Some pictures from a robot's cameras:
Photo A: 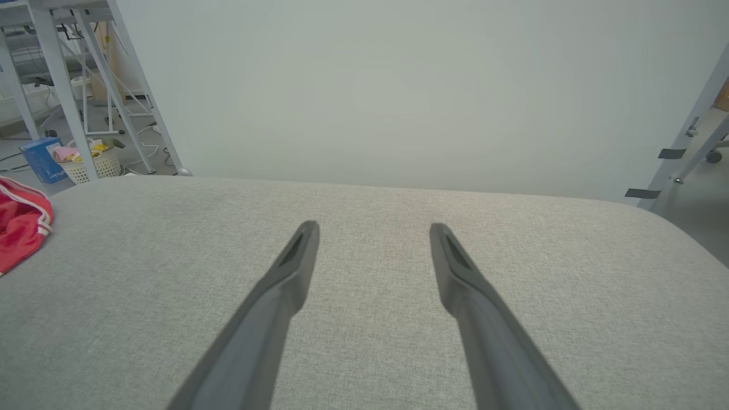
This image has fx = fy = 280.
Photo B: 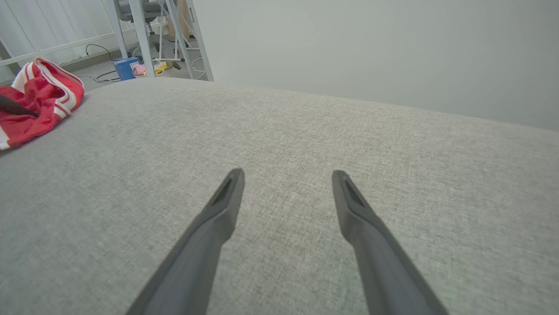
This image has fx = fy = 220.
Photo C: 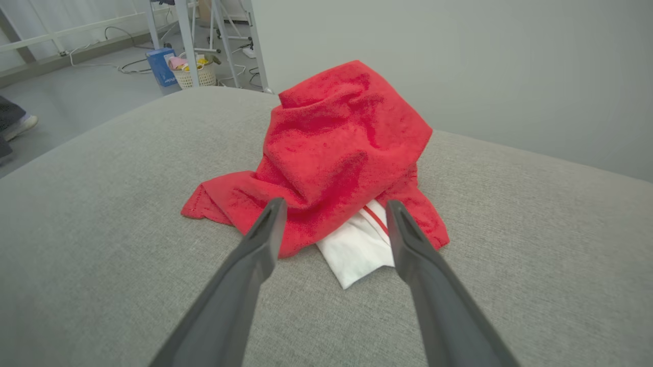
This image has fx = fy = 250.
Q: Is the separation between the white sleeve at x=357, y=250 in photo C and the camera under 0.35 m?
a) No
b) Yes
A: b
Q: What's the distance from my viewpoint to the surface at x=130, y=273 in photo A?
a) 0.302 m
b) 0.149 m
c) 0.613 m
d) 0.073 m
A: a
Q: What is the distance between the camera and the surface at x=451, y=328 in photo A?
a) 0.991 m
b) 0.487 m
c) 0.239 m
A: c
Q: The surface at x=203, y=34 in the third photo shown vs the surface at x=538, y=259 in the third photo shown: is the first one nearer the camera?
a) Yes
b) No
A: b
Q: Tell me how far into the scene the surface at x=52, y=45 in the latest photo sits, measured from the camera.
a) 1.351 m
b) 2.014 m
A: b
